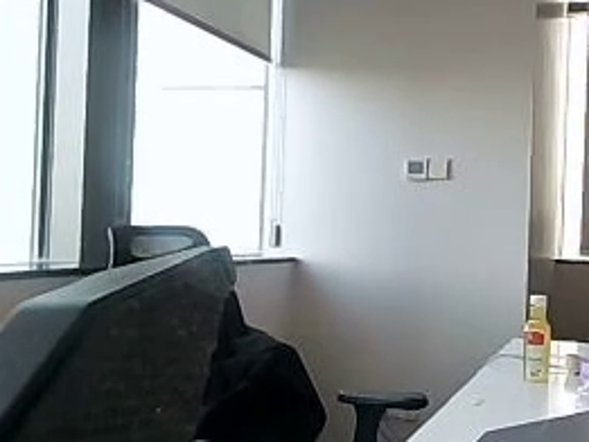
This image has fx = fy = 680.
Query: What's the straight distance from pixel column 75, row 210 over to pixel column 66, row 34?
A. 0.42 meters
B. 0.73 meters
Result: A.
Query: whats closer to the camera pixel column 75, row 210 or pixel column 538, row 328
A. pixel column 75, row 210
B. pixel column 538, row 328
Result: B.
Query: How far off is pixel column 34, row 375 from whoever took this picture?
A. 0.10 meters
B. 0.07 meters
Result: B.
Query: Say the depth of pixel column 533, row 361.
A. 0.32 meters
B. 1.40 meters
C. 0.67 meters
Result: B.
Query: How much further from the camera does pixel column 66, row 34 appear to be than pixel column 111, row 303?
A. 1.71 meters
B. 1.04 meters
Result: A.
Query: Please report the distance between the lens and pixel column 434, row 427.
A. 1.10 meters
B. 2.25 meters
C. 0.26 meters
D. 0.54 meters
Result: A.
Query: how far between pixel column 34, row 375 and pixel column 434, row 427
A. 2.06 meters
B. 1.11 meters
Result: B.
